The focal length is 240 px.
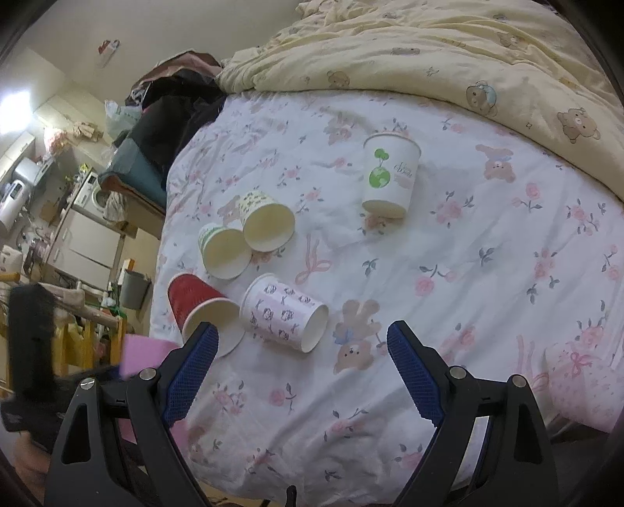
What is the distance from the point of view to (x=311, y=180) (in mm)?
352

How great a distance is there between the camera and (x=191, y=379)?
8.2cm

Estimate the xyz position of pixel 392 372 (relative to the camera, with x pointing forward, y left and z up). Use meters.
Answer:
(0.189, -0.081, -0.101)

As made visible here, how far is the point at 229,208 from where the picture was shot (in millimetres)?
425

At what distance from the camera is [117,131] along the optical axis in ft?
2.679

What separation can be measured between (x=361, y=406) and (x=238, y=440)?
0.514ft

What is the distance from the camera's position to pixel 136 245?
187.6cm

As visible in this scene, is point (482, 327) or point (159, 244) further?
point (159, 244)

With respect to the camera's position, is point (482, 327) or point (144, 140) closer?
point (482, 327)

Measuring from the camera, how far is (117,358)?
1.066 meters

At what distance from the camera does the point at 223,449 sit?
218mm

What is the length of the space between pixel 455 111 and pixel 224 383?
503 mm

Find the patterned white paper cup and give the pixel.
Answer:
[284,312]

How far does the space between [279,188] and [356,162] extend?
13.1 centimetres

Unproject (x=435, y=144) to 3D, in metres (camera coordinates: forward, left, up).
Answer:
(0.254, -0.174, 0.151)

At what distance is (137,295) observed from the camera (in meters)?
1.363

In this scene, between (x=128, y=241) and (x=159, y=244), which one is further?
(x=128, y=241)

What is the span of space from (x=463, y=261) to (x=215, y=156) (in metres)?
0.571
